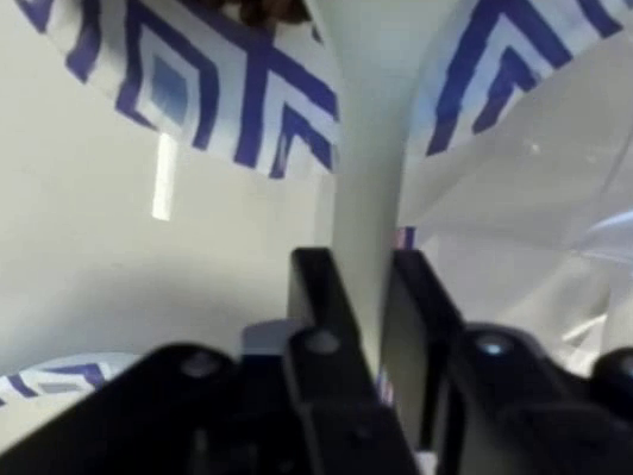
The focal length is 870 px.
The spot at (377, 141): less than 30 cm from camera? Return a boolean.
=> true
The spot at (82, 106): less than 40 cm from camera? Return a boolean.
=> true
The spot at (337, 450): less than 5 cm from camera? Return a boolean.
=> false
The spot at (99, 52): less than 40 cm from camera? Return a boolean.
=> true
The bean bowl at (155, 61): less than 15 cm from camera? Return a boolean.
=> false
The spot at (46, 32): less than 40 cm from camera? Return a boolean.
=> true
